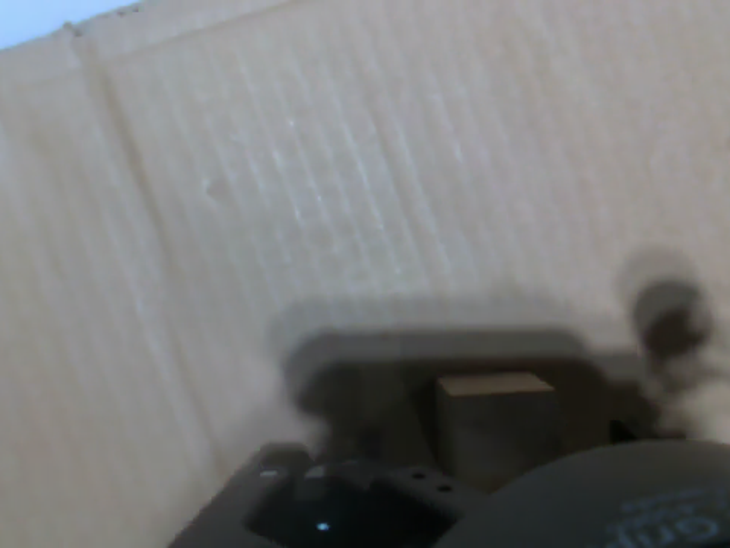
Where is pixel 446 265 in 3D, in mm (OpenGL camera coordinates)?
(26, 3, -221)

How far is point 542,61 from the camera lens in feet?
0.73

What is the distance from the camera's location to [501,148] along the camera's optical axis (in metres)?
0.22

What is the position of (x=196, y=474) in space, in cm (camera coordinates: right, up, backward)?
(-5.2, -6.2, -21.6)

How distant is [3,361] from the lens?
210mm

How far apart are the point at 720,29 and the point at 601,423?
135 millimetres

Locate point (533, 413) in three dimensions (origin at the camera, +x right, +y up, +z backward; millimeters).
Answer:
(46, -38, -188)

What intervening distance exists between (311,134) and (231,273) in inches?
1.97

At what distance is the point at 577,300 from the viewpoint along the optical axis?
0.22 meters

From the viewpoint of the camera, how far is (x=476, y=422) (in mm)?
190

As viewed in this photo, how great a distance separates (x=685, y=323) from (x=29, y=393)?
0.21 metres

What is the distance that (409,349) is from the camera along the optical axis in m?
0.22

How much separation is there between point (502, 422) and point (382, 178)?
8.4 cm

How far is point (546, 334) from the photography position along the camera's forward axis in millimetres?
223

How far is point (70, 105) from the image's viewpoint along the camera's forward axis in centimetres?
21.1

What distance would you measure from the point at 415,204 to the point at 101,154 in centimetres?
9.8

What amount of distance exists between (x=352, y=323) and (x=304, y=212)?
0.125ft

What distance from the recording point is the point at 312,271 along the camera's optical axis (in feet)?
0.71
